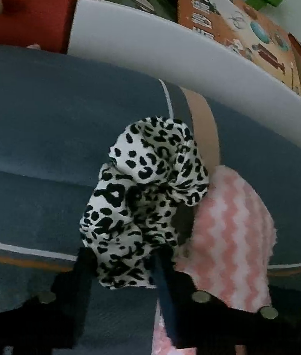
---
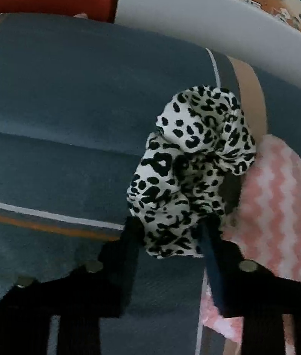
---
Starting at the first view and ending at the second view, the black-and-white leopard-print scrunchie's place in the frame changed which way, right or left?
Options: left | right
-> right
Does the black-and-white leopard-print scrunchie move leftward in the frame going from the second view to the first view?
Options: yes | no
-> yes
